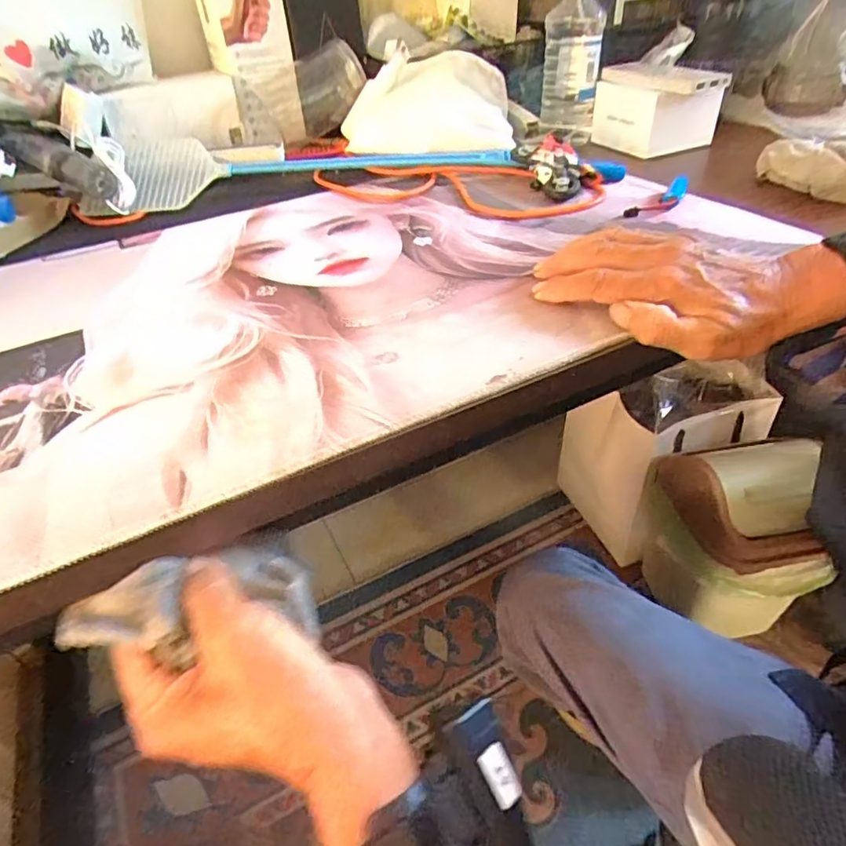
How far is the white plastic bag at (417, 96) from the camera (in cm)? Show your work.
Endpoints: (341, 125), (512, 126)
Physical size ≈ 21.0 cm
Size in pixels = √((512 - 341)² + (126 - 125)²) = 171 px
Focal length ≈ 550 px
Depth = focal length · physical size / size in pixels = 550 · 21.0 / 171 = 67.5 cm
